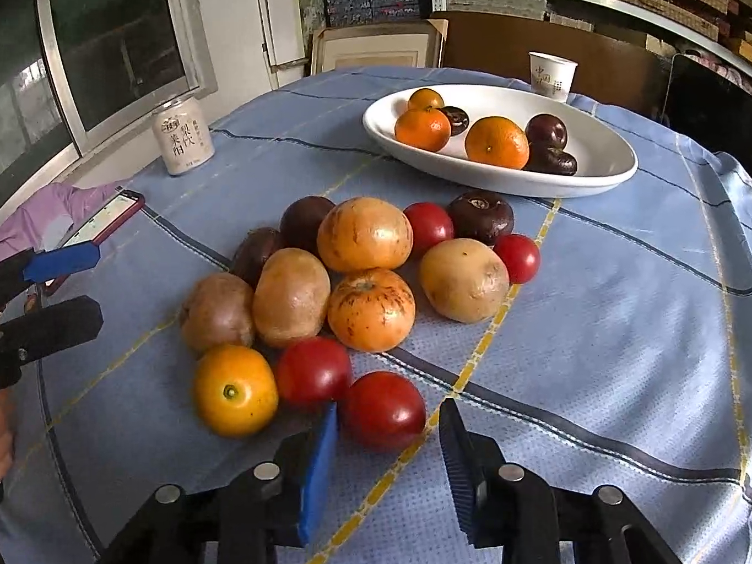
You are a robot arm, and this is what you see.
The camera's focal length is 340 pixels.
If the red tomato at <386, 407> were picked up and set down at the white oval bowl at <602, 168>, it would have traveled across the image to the right.
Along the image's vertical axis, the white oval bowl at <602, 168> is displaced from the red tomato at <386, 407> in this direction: up.
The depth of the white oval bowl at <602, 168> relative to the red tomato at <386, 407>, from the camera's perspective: farther.
